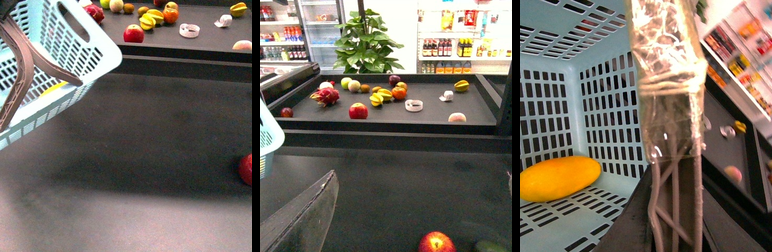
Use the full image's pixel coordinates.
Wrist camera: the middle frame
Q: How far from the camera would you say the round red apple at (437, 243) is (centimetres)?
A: approximately 42.7 centimetres
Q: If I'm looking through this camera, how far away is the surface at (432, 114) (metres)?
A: approximately 1.074 metres
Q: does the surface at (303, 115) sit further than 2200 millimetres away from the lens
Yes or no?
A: no
